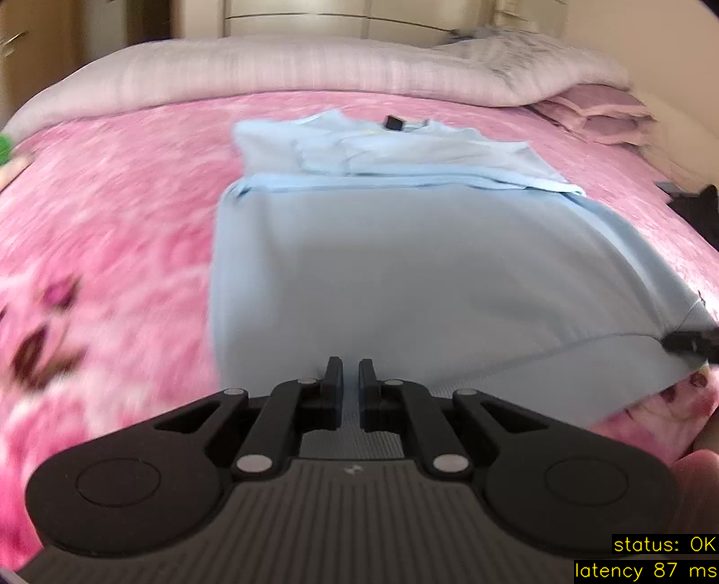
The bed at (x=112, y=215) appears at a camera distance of 10.6 inches.
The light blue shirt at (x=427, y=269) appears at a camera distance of 9.1 inches.
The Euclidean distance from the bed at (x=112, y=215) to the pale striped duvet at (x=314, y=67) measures 22.6 inches.
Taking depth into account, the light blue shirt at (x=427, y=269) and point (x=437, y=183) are 6.0 inches apart.
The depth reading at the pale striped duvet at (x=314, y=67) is 24.8 inches.
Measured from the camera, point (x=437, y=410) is 3.3 inches away.
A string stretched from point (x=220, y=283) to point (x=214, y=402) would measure 5.0 inches.
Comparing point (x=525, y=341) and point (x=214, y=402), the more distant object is point (x=525, y=341).
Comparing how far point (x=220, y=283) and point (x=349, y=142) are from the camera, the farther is point (x=349, y=142).
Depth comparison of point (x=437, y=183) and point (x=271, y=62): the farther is point (x=271, y=62).
